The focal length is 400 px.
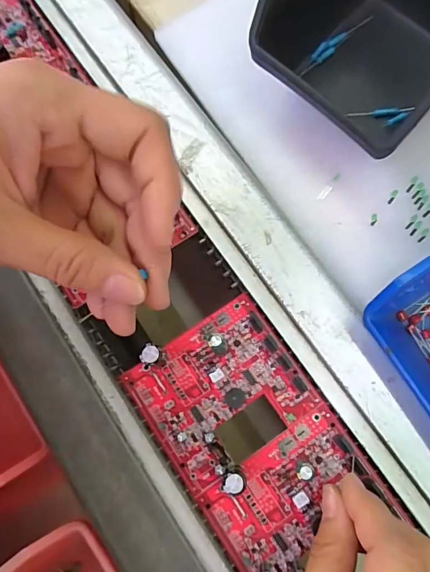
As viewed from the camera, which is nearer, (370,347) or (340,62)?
(370,347)

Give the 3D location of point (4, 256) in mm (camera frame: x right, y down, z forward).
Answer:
(-73, -10, 151)

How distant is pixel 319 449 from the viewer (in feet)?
0.74

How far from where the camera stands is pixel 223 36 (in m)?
0.31

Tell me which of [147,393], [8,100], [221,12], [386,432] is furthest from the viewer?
[221,12]

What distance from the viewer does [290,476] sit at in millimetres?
222

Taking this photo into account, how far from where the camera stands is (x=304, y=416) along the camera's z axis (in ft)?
0.76

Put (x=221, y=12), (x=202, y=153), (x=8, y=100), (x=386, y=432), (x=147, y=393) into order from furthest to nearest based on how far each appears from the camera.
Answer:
(x=221, y=12) → (x=202, y=153) → (x=147, y=393) → (x=386, y=432) → (x=8, y=100)

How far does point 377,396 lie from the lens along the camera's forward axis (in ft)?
0.71

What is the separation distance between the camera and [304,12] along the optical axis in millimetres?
262

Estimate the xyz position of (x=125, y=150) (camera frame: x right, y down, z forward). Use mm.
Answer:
(-31, -49, 154)

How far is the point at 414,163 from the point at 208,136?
0.14m

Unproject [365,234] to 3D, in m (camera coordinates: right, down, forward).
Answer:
(0.102, -0.034, 0.257)

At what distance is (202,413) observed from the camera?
0.785ft

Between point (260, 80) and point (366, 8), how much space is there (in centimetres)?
9.5

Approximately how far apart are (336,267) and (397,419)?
4.05 inches

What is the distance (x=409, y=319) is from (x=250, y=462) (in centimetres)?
13.4

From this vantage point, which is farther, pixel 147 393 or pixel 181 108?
pixel 181 108

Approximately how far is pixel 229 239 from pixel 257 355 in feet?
0.25

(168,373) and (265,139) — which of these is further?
(265,139)

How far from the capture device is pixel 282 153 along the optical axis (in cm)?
28.2

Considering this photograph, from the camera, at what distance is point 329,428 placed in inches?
8.95

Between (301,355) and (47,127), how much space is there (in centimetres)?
17.3
